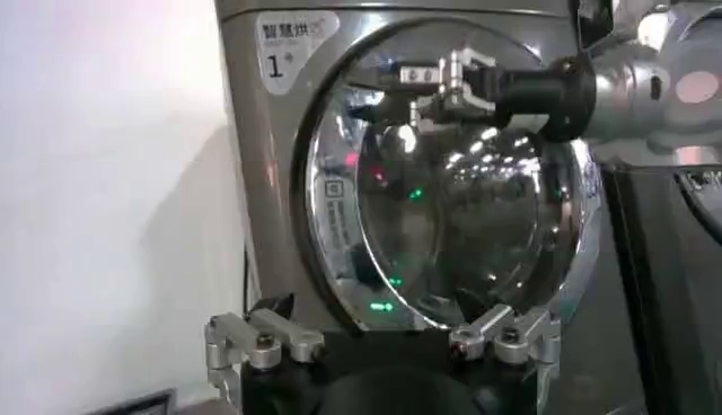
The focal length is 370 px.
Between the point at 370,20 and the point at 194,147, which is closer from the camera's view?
the point at 370,20

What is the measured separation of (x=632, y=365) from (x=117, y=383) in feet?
4.18

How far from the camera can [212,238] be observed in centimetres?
120.0

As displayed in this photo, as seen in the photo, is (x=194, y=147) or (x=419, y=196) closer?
(x=419, y=196)

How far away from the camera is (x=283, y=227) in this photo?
1.703 ft

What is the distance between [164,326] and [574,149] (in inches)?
45.80

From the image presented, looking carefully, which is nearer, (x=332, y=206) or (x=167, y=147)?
(x=332, y=206)

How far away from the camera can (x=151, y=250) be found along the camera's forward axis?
1142 millimetres

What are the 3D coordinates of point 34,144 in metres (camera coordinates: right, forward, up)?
(-0.966, 1.090, 0.199)

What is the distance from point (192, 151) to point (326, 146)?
86.5 cm

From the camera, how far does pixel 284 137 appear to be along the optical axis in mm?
527

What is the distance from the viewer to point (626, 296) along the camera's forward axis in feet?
2.32

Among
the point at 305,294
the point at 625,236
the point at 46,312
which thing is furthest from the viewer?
the point at 46,312

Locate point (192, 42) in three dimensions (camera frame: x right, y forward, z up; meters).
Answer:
(-0.588, 1.282, 0.589)

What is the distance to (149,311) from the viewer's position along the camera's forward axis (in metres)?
1.11

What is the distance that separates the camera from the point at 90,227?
1.10 meters

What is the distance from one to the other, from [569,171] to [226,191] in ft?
3.33

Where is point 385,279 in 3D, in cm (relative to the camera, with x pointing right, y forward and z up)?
(3.3, 52.6, -9.4)

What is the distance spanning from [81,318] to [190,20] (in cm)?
102.0

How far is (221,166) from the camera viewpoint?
4.096ft

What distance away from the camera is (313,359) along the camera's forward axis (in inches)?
5.35

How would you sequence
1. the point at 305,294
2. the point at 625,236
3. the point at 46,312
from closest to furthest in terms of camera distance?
the point at 305,294, the point at 625,236, the point at 46,312

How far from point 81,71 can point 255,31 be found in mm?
982
